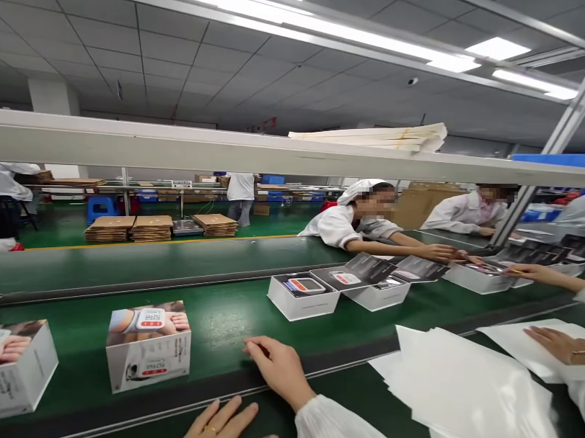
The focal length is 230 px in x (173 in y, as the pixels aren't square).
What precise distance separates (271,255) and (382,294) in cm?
58.0

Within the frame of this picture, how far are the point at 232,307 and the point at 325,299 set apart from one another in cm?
24.1

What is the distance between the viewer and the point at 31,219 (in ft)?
8.419

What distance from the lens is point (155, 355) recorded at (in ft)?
1.036

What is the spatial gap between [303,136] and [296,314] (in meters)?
0.538

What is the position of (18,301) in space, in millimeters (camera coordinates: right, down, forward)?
(-640, 268, 395)

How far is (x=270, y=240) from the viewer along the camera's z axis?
116.9 cm

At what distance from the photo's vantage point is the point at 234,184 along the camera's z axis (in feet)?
10.873

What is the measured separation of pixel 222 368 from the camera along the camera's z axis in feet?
1.402

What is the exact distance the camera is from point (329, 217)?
1280 millimetres

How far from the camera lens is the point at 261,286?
0.670 meters

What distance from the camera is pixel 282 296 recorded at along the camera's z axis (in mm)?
597

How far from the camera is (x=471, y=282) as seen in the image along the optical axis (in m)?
0.981

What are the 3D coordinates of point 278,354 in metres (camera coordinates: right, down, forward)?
(-0.025, 0.300, 0.393)

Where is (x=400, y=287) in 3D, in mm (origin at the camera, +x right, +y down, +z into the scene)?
(286, 251, 736)
